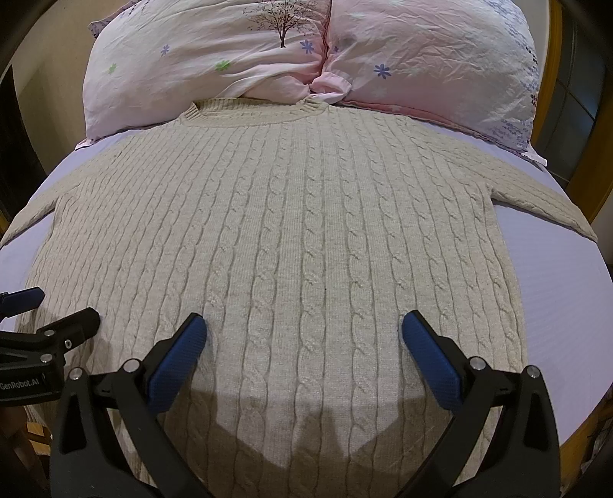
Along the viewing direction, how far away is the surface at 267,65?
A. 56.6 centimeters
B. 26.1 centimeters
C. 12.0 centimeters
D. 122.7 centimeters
B
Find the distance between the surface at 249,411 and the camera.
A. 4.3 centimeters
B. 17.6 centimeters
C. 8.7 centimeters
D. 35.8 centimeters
C
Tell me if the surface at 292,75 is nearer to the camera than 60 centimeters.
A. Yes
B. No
A
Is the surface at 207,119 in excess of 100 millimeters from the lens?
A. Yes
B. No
A
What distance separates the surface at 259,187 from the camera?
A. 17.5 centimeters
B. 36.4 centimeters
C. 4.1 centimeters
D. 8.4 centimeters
A
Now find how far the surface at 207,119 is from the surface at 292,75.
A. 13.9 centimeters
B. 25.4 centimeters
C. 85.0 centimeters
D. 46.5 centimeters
A
